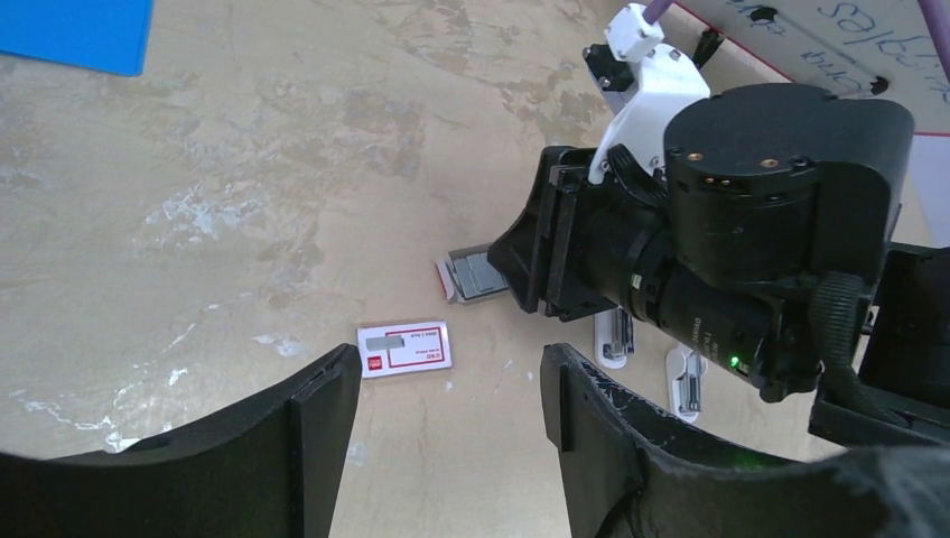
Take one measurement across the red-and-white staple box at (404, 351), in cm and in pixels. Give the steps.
True span ≈ 3.7 cm
Opposite edges: (401, 324), (407, 373)
Span in pixels = √((407 − 401)² + (373 − 324)²) = 49 px
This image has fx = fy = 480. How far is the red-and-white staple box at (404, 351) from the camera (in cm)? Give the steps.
Distance = focal length × true span / span in pixels = 480 × 3.7 / 49 = 36.2 cm
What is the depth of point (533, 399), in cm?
40.2
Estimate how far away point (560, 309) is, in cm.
27.9
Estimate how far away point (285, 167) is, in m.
0.388
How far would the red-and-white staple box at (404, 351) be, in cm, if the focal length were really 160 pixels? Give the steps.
Distance = focal length × true span / span in pixels = 160 × 3.7 / 49 = 12.1 cm
